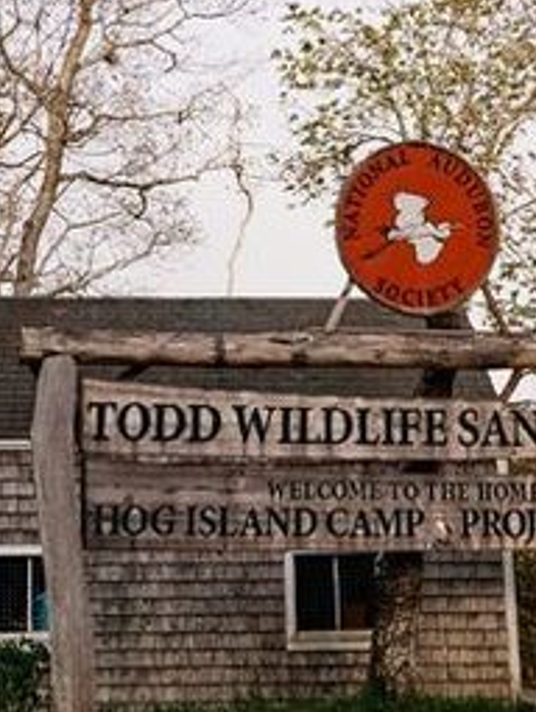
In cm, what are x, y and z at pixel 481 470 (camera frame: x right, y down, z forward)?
(187, 99, 1534)

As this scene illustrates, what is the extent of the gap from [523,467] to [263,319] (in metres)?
3.91

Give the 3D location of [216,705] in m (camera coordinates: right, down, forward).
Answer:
(-0.56, 3.73, 19.03)

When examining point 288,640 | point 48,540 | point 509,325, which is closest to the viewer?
point 48,540

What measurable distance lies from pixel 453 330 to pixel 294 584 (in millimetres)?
5272

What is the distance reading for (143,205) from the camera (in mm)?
34522

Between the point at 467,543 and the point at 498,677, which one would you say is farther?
the point at 498,677

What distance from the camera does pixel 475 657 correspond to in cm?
1981

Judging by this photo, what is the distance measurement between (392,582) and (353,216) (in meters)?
3.28

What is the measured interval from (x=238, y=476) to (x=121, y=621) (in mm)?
5990

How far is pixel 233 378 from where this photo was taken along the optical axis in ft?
69.3

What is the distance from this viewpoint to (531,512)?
1441cm

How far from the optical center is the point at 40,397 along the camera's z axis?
13385 millimetres

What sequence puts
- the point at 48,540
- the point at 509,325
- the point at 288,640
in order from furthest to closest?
the point at 509,325
the point at 288,640
the point at 48,540

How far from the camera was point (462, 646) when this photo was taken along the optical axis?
19.8 m

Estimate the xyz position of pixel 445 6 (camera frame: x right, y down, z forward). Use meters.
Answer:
(3.27, -6.41, 31.31)

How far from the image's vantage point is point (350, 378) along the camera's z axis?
858 inches

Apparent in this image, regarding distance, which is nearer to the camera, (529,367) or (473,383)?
(529,367)

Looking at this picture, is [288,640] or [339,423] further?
[288,640]

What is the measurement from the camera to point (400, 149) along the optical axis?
602 inches

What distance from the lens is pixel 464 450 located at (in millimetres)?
14357

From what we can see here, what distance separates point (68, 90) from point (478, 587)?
15.3 m

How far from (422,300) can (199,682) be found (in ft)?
20.2
